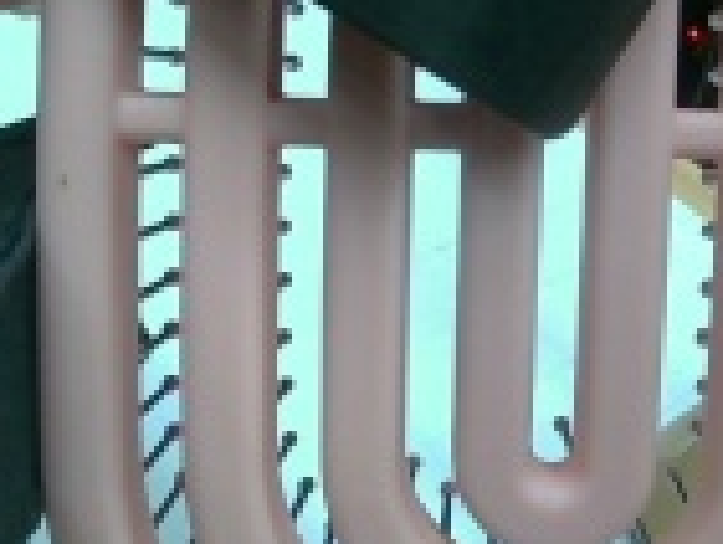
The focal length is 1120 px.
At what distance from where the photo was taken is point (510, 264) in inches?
2.89

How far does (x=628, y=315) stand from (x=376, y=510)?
21mm

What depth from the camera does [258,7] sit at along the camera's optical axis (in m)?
0.069

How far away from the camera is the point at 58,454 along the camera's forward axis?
0.077 m

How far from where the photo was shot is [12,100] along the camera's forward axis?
14.31 inches

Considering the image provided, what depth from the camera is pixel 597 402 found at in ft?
0.241

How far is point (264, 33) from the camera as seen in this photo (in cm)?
7.0

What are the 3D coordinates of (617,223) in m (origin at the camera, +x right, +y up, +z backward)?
(0.017, 0.003, -0.072)

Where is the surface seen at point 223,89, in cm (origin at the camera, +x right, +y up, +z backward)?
(-0.9, 1.2, -7.0)

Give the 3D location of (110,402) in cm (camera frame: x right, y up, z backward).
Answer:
(-1.6, -0.8, -7.6)

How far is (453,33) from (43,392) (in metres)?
0.036

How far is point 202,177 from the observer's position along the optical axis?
72 millimetres

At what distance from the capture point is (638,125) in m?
0.071

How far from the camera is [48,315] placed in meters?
0.075
